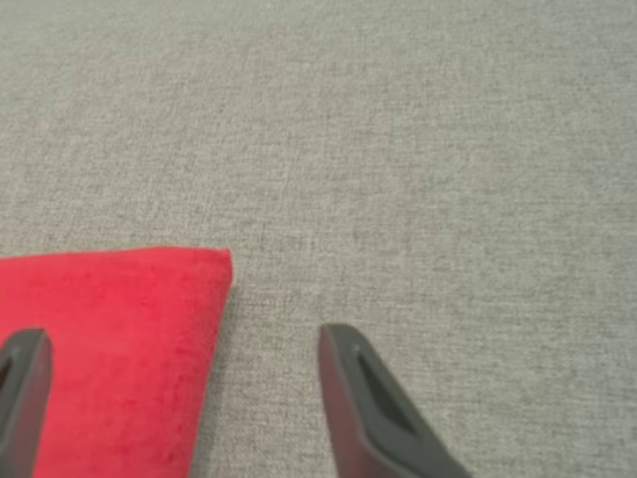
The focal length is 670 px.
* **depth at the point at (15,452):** 3.0 in
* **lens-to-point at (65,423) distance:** 5.2 in
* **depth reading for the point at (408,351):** 7.0 in
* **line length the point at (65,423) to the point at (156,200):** 4.1 in
